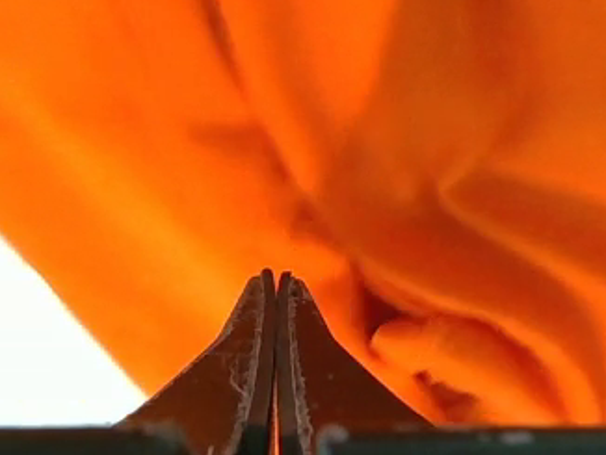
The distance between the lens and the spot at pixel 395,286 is 17cm.
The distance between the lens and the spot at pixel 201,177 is 16cm.
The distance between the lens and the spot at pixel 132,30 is 15cm.
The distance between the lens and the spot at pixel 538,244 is 16cm.
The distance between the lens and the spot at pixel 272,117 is 15cm.
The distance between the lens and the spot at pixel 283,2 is 14cm.
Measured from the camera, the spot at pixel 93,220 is 18cm away.
